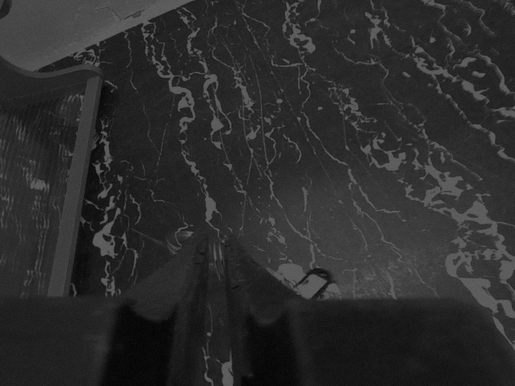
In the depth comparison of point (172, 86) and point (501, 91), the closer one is point (501, 91).
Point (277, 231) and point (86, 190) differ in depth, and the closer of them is point (277, 231).
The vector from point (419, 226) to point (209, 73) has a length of 311 mm.
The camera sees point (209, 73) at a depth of 459 mm.
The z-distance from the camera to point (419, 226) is 329 mm.
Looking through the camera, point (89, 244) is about 372 mm away.
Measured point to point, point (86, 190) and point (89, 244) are 72 mm apart.
